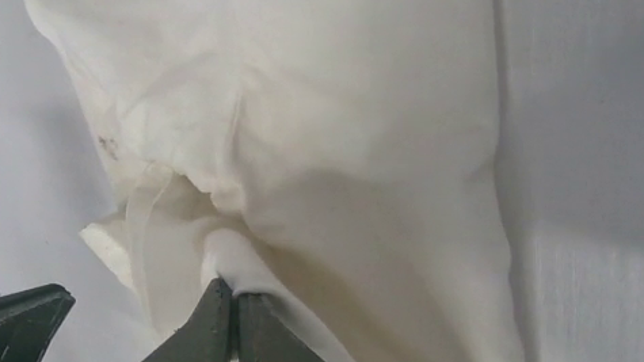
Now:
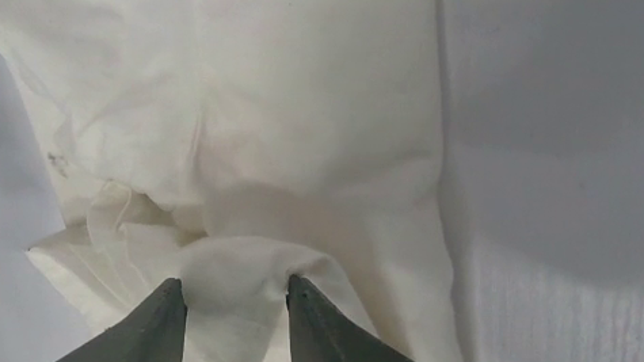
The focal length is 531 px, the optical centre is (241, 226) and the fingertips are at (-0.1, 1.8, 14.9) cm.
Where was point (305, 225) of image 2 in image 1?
[350, 206]
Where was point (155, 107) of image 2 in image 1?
[195, 87]
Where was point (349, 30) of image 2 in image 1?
out of view
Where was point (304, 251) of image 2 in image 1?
[346, 233]
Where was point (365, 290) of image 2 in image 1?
[416, 274]
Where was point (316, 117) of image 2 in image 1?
[358, 92]
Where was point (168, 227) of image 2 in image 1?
[206, 207]
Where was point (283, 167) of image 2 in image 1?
[323, 146]
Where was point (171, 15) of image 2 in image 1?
out of view
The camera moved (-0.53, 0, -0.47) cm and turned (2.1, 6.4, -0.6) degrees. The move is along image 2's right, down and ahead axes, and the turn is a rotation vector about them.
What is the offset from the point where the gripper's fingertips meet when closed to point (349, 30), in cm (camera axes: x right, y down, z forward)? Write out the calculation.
Same point in image 1: out of view, so can't triangulate
Depth ~ 14.8 cm
Right of the camera = (x - centre x) * depth / focal length = (349 - 241) * 14.8 / 531 = 3.0 cm
Down from the camera = (y - centre y) * depth / focal length = (30 - 226) * 14.8 / 531 = -5.5 cm
From the fingertips = (right, down, depth) - fingertips = (3.0, -5.5, 14.8) - (-0.1, 1.8, 14.9) = (3.1, -7.3, -0.1) cm
Between the fingers? no
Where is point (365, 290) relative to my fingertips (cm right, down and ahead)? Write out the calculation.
Same point in image 1: (416, 274)
Lens distortion: small
With the camera's turn undone = (416, 274) rotated by (-2.1, -6.4, 0.6) degrees = (352, 293)
Shift in x = 352 - 365 = -13 px
Pixels from centre = 352 - 241 = 111 px
Depth = (focal length * move right - pixels from centre * move ahead) / shift = (531 * (-0.53) - 111 * (-0.47)) / (-13) = (-281.43 - (-52.17)) / (-13) = -229.26 / (-13) = 17.6 cm
Right of the camera = (x - centre x) * depth / focal length = (365 - 241) * 17.6 / 531 = 4.1 cm
Down from the camera = (y - centre y) * depth / focal length = (290 - 226) * 17.6 / 531 = 2.1 cm
From the fingertips = (right, down, depth) - fingertips = (4.1, 2.1, 17.6) - (-0.1, 1.8, 14.9) = (4.2, 0.3, 2.7) cm
Between the fingers? no
